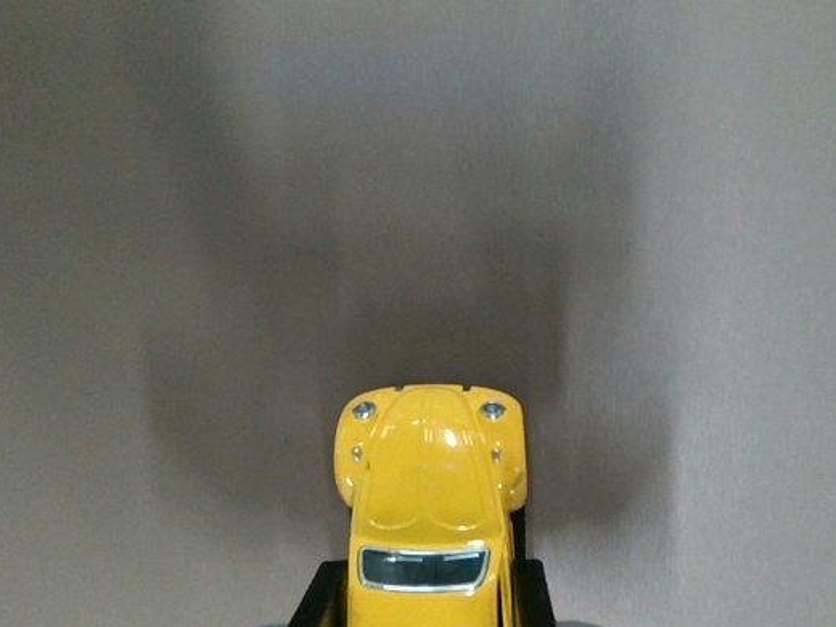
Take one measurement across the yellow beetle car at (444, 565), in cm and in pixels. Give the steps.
Physical size ≈ 3.4 cm
Edge pixels: (349, 565), (510, 565)
Size in the image = 510 - 349 = 161 px
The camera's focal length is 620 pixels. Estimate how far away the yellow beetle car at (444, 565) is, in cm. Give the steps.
Distance = focal length × physical size / size in the image = 620 × 3.4 / 161 = 13.1 cm
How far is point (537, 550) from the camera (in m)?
0.163
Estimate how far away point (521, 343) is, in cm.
15.7
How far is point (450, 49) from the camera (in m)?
0.149
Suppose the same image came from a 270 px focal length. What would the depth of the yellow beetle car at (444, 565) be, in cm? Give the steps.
Distance = focal length × physical size / size in the image = 270 × 3.4 / 161 = 5.7 cm
